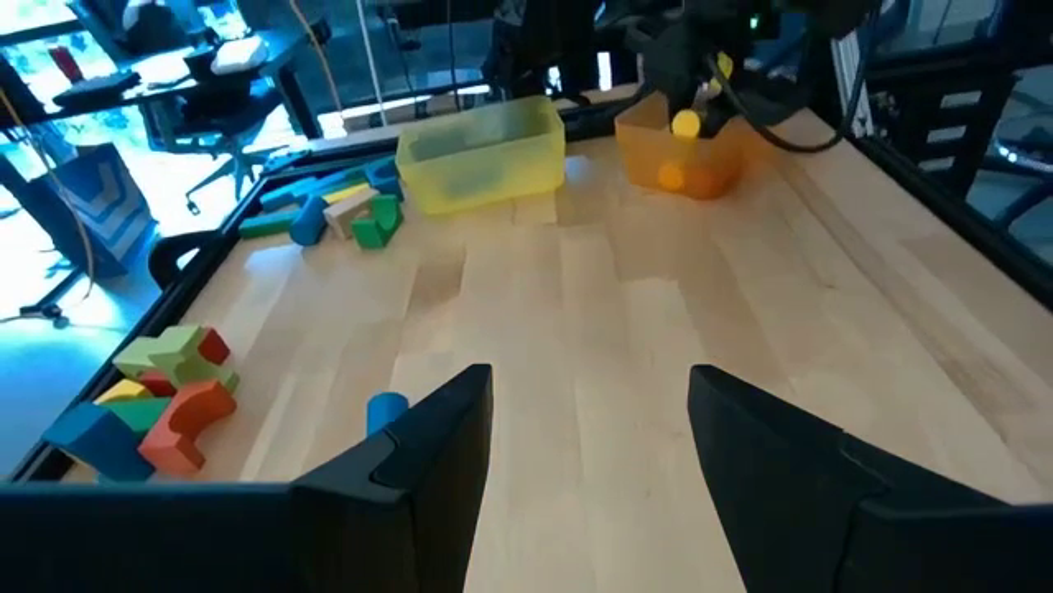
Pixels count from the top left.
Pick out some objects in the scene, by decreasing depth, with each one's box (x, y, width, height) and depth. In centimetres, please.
- black office chair: [69, 0, 212, 214], 258.6 cm
- blue shopping bag: [13, 143, 143, 135], 246.8 cm
- blue wooden block: [309, 168, 60, 28], 68.0 cm
- blue wooden block: [260, 176, 59, 36], 67.5 cm
- blue wooden block: [367, 156, 38, 45], 65.9 cm
- green wooden block: [239, 209, 59, 30], 62.3 cm
- blue wooden block: [290, 194, 37, 53], 58.9 cm
- natural wood block: [324, 186, 53, 53], 57.8 cm
- red wooden block: [199, 326, 31, 40], 44.3 cm
- green wooden block: [114, 338, 44, 41], 43.0 cm
- red wooden block: [138, 371, 38, 26], 41.2 cm
- yellow wooden block: [94, 379, 59, 26], 40.4 cm
- green wooden block: [158, 354, 82, 40], 40.0 cm
- green wooden block: [102, 397, 71, 41], 38.0 cm
- red wooden block: [138, 381, 99, 95], 35.4 cm
- blue wooden block: [43, 404, 112, 77], 33.9 cm

